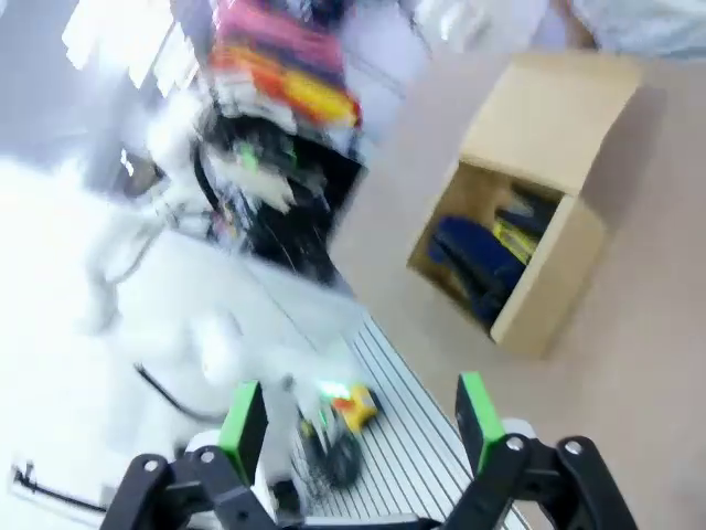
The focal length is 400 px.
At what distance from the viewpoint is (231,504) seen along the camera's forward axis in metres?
0.080

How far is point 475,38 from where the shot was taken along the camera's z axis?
7.529ft

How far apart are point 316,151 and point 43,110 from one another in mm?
2150

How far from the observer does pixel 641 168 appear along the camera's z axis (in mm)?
385

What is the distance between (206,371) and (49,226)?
4.314 feet

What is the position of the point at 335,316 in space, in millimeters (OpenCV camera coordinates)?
(-102, 243, 2256)

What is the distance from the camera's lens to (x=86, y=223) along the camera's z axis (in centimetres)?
155.9

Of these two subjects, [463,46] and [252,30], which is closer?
[252,30]

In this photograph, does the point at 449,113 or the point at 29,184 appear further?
the point at 29,184

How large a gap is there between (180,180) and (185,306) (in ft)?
3.894

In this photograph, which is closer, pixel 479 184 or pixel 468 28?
pixel 479 184

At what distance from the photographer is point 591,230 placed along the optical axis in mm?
398

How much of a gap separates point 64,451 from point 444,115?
223.2 cm

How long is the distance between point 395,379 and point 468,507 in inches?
32.92

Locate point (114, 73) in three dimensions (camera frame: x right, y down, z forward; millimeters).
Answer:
(-2319, -1931, 3052)

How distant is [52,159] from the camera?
2.637 m

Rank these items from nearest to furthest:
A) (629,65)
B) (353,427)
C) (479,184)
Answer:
(629,65) → (479,184) → (353,427)

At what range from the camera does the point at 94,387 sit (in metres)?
1.677

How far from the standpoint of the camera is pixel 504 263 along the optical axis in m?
0.469

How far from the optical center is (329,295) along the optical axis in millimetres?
2288

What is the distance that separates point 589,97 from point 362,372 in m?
0.807

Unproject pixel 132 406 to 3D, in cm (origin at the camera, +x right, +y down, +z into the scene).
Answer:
(-116.4, 70.3, 181.2)

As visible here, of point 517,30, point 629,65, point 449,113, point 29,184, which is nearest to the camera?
point 629,65
